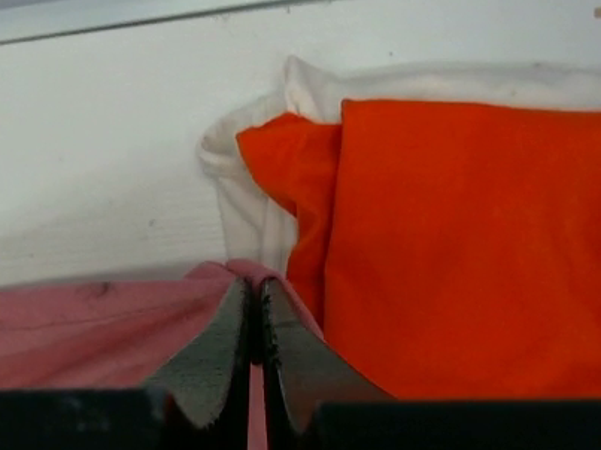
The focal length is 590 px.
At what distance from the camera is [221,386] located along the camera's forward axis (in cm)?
8.1

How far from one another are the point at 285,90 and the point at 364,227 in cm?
8.3

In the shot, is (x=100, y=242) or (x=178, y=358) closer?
(x=178, y=358)

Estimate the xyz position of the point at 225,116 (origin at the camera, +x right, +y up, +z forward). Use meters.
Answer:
(-0.041, 0.059, 0.317)

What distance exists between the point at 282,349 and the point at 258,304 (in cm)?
3.2

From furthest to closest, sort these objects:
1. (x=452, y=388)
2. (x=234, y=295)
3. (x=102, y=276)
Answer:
1. (x=102, y=276)
2. (x=452, y=388)
3. (x=234, y=295)

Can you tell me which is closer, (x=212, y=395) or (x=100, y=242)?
(x=212, y=395)

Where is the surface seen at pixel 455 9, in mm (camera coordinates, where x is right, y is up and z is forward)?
(90, 126, 343)

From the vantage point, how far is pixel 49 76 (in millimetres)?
330

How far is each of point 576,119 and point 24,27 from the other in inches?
12.06

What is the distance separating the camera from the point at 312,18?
0.340m

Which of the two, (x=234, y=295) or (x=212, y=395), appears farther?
(x=234, y=295)

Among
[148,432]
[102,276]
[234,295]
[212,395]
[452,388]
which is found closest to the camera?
[148,432]

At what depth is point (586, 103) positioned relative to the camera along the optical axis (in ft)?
0.990

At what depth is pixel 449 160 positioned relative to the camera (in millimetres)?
280

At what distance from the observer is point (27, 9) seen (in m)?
0.335

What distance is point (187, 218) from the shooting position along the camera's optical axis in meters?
0.330

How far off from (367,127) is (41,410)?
10.05 inches

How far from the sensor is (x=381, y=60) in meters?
0.339

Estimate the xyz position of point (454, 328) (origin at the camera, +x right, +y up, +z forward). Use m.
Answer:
(0.072, -0.048, 0.282)

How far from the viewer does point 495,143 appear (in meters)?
0.282

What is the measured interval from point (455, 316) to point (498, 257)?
0.114 feet

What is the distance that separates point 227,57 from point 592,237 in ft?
0.701
